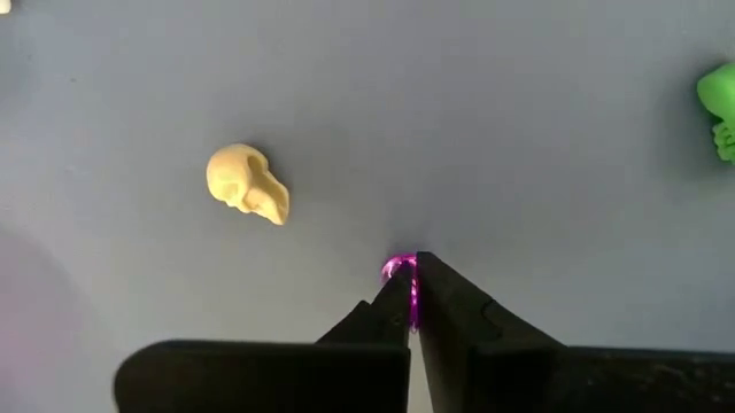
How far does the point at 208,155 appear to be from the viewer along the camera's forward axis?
105 mm

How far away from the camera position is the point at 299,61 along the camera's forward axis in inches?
3.70

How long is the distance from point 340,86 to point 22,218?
0.363 ft

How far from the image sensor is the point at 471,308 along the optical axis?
0.072 m

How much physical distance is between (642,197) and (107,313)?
0.176m

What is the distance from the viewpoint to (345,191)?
0.352ft

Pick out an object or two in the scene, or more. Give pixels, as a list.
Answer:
- tiny purple trinket (388, 269)

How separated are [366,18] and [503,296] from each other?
0.091m

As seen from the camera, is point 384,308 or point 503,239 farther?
point 503,239

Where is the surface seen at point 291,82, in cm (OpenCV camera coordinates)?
(-2.1, -3.3, 9.6)

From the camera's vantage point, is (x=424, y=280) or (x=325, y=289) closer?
(x=424, y=280)

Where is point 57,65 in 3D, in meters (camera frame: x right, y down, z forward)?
(-0.083, -0.038, 0.098)

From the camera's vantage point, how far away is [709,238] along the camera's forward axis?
10.7 cm

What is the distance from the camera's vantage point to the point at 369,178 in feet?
0.345

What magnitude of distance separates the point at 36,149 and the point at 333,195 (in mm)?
88

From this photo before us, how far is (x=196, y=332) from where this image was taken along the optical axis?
0.131 metres

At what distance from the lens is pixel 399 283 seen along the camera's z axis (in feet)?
0.274

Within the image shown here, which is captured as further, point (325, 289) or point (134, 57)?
point (325, 289)
